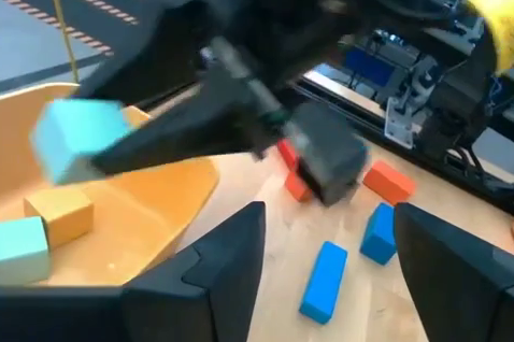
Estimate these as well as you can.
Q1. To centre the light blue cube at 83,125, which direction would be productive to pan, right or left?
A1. left

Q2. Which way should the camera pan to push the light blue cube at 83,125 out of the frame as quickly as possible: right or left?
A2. right

